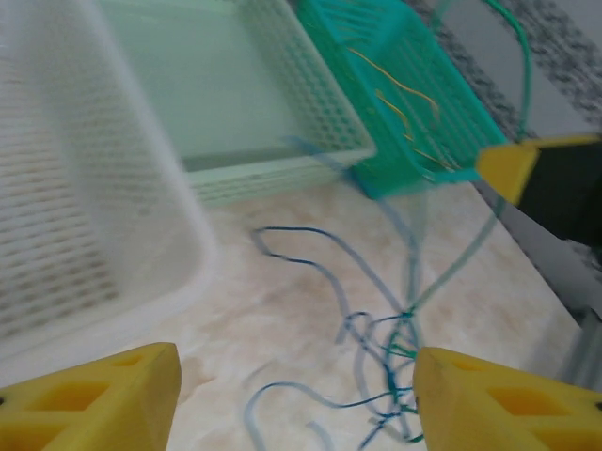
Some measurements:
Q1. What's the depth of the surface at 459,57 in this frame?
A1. 683 millimetres

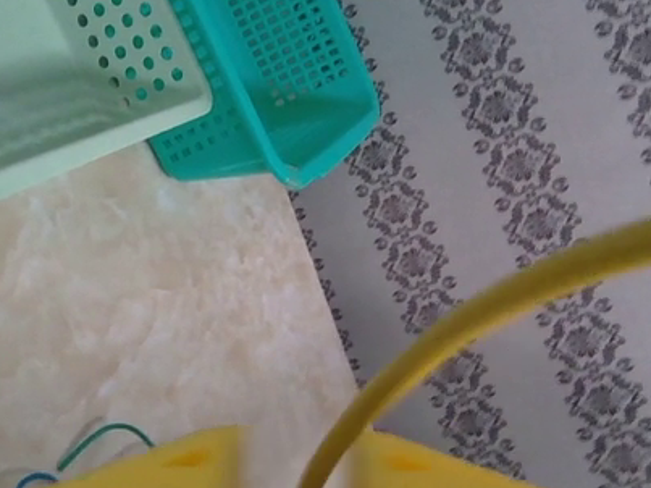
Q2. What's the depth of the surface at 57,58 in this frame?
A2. 399 millimetres

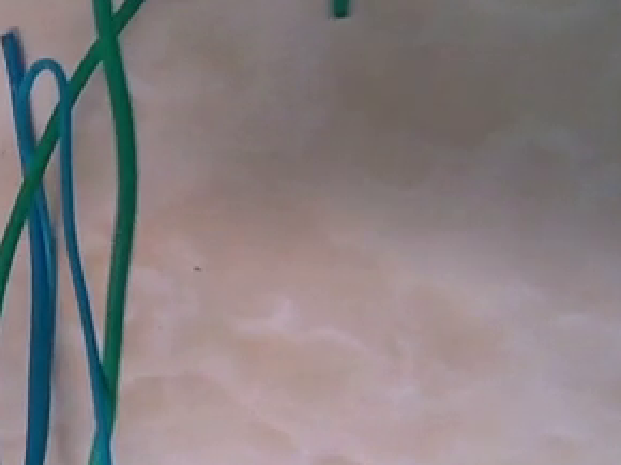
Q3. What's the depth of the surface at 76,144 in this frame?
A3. 167 millimetres

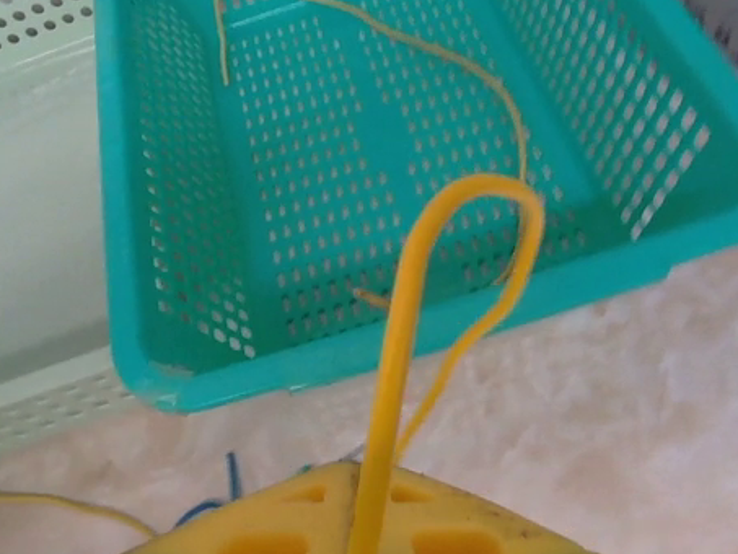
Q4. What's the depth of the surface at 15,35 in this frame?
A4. 470 millimetres

